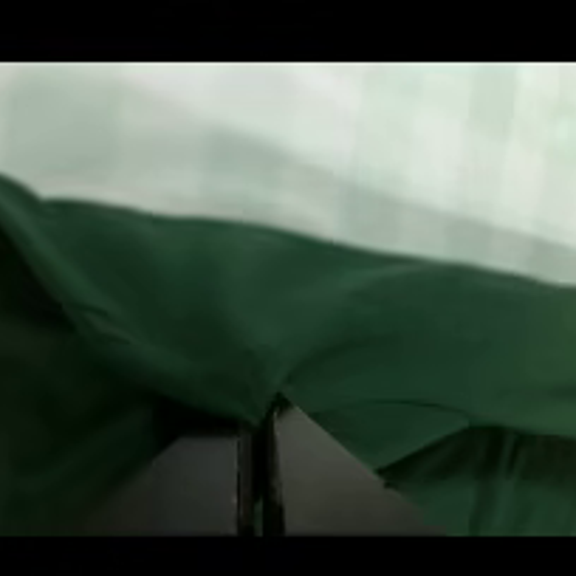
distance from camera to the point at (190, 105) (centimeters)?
About 27.1cm.
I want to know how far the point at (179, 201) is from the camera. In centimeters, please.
I'd say 27.1cm.
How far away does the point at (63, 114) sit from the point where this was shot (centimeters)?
The camera is 24.1cm from the point at (63, 114).
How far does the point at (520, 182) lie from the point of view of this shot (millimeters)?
401mm.
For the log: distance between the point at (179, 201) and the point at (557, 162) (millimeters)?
~262mm
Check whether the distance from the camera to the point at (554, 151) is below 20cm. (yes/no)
No
